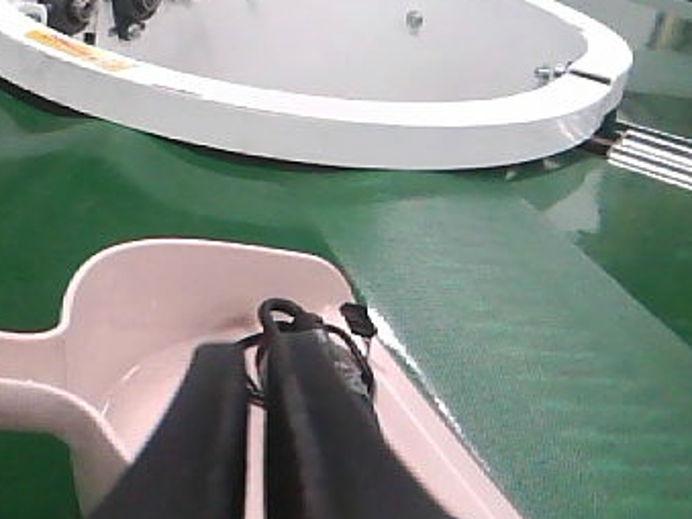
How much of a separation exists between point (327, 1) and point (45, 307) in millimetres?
802

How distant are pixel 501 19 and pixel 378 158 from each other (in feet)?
1.615

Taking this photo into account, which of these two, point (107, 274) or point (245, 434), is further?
point (107, 274)

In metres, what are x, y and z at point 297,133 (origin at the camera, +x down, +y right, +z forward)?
(-0.078, -0.030, 0.622)

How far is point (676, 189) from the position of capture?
0.728 meters

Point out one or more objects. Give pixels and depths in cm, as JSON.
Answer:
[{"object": "dustpan", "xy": [147, 301], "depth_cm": 40.6}]

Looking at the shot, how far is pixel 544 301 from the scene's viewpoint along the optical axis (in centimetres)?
53.5

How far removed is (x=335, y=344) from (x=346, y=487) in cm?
31.8

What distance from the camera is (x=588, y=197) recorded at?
684 millimetres

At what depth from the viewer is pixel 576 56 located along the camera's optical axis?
0.929m

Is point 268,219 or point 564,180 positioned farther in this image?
point 564,180

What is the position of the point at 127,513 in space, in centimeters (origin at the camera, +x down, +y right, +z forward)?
(2.1, -1.8, 8.6)

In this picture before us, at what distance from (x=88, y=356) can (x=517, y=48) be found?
77.8cm

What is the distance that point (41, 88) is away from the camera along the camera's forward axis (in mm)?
644

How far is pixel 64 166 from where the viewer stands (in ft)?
1.887

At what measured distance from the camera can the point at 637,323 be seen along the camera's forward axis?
1.751ft

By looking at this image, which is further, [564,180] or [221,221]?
[564,180]

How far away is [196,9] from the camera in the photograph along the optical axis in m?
1.123
